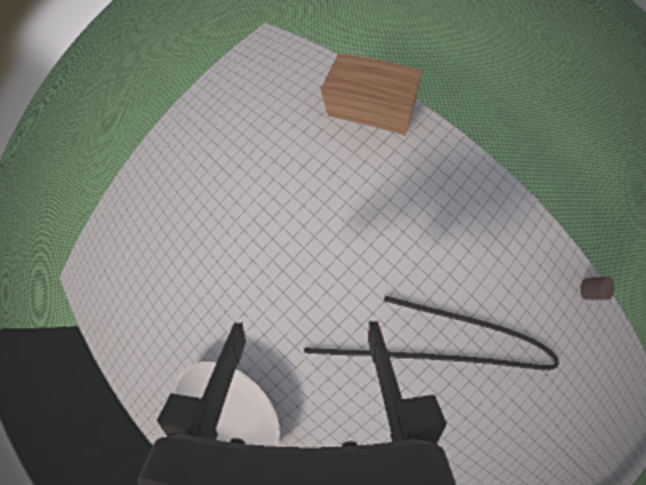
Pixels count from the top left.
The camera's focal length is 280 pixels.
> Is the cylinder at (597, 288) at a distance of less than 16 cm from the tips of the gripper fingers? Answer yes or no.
No
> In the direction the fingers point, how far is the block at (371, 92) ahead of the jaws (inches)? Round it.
5 in
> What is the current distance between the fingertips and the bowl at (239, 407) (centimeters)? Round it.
16 cm
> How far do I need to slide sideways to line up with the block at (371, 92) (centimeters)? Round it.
Right by 5 cm
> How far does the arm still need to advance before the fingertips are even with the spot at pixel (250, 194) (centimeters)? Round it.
14 cm
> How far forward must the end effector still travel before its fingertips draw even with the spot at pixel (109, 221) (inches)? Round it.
7 in
